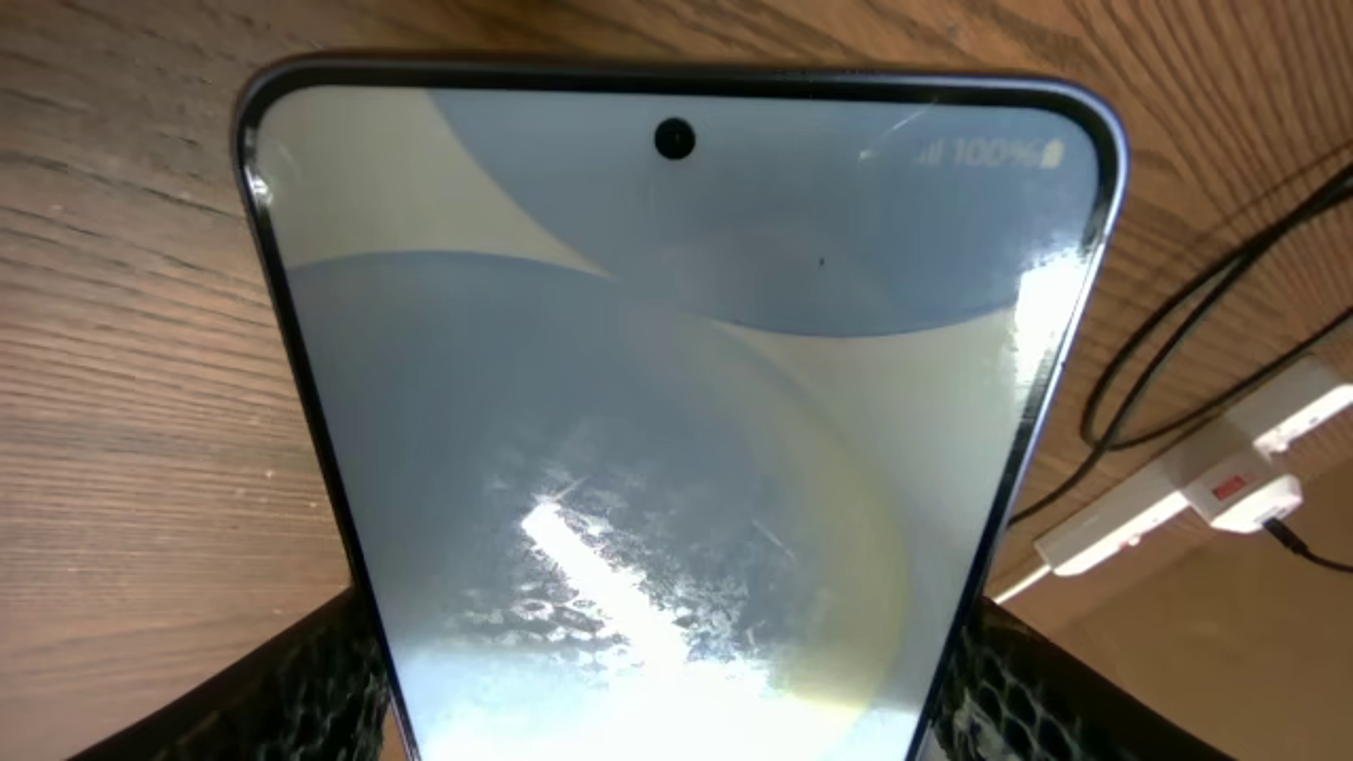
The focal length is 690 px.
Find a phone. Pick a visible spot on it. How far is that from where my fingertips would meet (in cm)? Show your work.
Where the fingertips would meet: at (671, 625), depth ~ 9.5 cm
Phone: at (679, 297), depth ~ 6.3 cm
Forward = object depth - fingertip depth = 6.3 - 9.5 = -3.2 cm
Right of the fingertips ~ 0.1 cm
Down from the fingertips ~ -4.1 cm
Straight-line distance = sqrt(forward**2 + right**2 + down**2) = sqrt((-3.2)**2 + 0.1**2 + (-4.1)**2) = 5.2 cm
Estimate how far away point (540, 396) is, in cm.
6.8
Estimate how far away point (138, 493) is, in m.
0.18
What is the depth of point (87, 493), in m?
0.17
